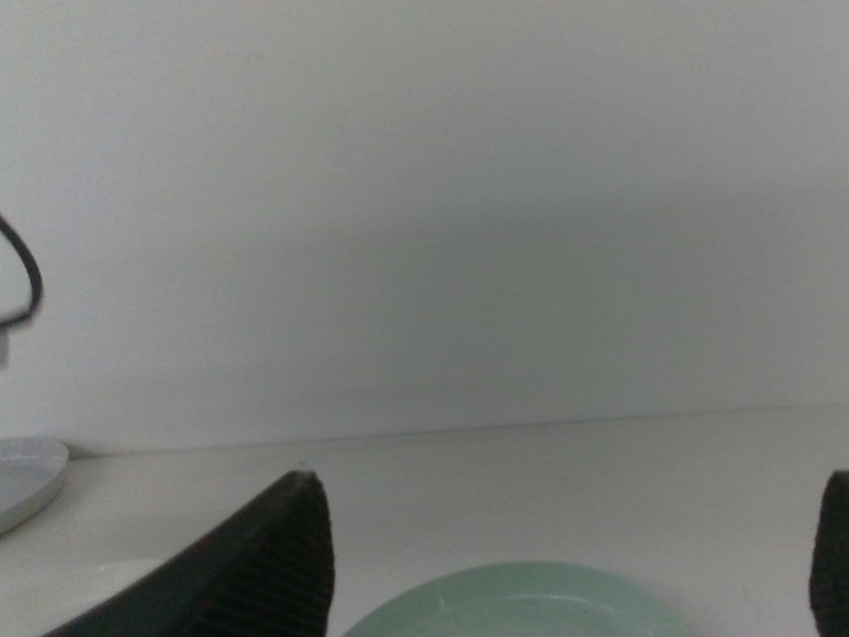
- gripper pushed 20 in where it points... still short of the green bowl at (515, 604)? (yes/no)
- No.
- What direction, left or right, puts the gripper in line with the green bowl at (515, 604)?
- Left, as far as I can tell.
